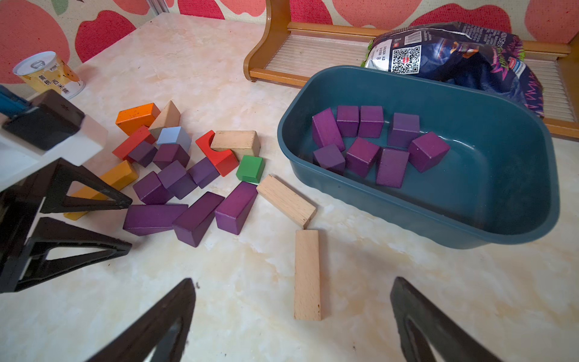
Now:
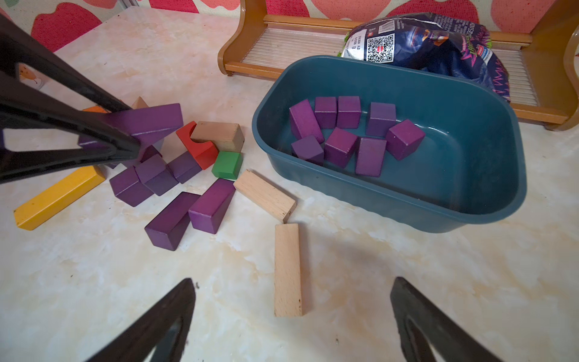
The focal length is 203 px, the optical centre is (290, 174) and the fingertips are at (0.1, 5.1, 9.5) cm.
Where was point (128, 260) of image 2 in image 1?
[158, 254]
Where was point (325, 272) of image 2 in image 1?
[344, 280]
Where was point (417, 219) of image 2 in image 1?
[438, 234]
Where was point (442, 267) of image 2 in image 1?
[464, 284]
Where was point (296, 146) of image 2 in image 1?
[318, 154]
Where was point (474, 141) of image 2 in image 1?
[502, 157]
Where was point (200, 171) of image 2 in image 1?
[218, 176]
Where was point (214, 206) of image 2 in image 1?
[239, 209]
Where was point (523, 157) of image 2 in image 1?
[556, 178]
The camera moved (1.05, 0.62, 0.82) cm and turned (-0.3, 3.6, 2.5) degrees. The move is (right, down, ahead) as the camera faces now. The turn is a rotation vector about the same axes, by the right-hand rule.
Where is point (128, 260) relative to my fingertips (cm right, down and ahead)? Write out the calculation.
Match in image 1: (158, 254)
Lens distortion: small
Corrected for the turn = (158, 254) rotated by (0.3, -3.6, -2.5) degrees = (143, 262)
Shift in x = 143 − 128 = 15 px
Pixels from centre = 143 − 290 = -147 px
Depth = (focal length × move right − pixels from centre × move ahead) / shift = (203 × 1.05 − (-147) × 0.82) / 15 = (213.15 − (-120.54)) / 15 = 333.69 / 15 = 22.2 cm
Right of the camera ≈ -17.8 cm
Down from the camera ≈ 8.9 cm
Offset = (right, down, depth) − fingertips = (-17.8, 8.9, 22.2) − (0.1, 5.1, 9.5) = (-17.9, 3.8, 12.7) cm
Between the fingers? no
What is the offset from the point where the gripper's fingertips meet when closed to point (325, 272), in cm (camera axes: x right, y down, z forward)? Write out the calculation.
Match in image 1: (344, 280)
Lens distortion: small, but non-square pixels can throw off triangulation
Depth ≈ 19.8 cm
Right of the camera ≈ 3.4 cm
Down from the camera ≈ 9.0 cm
Offset = (right, down, depth) − fingertips = (3.4, 9.0, 19.8) − (0.1, 5.1, 9.5) = (3.3, 3.9, 10.3) cm
Between the fingers? no
